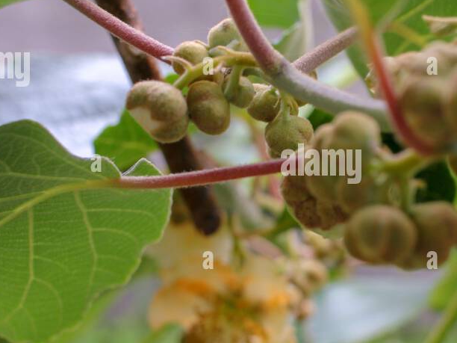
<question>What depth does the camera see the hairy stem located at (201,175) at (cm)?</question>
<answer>Its depth is about 30.4 cm.</answer>
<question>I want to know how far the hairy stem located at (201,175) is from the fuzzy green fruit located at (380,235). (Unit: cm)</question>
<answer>Around 8.0 cm, point to point.</answer>
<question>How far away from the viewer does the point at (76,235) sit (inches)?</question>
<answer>About 14.4 in.</answer>
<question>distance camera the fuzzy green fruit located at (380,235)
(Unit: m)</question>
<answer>About 0.239 m.</answer>
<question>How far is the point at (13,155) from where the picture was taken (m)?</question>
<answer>Somewhere near 0.324 m.</answer>
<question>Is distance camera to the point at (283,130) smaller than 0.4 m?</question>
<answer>yes</answer>
